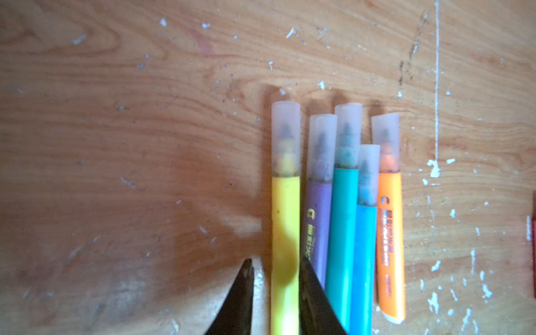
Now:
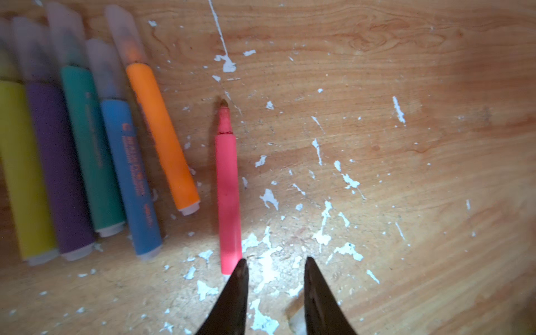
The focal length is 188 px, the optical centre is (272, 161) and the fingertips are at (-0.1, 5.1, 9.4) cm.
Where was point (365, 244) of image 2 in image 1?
out of view
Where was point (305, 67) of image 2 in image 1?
[481, 180]
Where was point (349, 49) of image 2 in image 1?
[511, 168]
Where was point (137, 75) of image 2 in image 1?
[395, 184]
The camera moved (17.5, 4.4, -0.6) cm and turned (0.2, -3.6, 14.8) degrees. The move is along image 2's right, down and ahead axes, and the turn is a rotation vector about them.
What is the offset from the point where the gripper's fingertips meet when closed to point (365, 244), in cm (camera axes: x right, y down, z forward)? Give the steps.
Same point in image 1: out of view, so can't triangulate
Depth by eye ≈ 18.0 cm
Right of the camera ≈ 8.9 cm
Down from the camera ≈ 7.5 cm
From the fingertips = (right, down, depth) − fingertips = (8.9, 7.5, 18.0) − (-0.1, 5.1, 9.4) = (9.0, 2.4, 8.6) cm
Between the fingers? no
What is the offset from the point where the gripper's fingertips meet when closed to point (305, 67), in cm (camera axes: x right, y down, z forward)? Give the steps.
Same point in image 1: (481, 180)
Lens distortion: small
Without the rotation = (481, 180) rotated by (-0.2, 3.6, -14.8) degrees = (507, 122)
Parallax in x = 507 − 305 = 202 px
Pixels from centre = 507 − 272 = 235 px
Depth = (focal length × move right − pixels from centre × move ahead) / parallax = (188 × 17.5 − 235 × (-0.6)) / 202 = (3290 − (-141)) / 202 = 3431 / 202 = 17.0 cm
Right of the camera ≈ 3.0 cm
Down from the camera ≈ -7.9 cm
From the fingertips = (right, down, depth) − fingertips = (3.0, -7.9, 17.0) − (-0.1, 5.1, 9.4) = (3.1, -13.0, 7.6) cm
Between the fingers? no
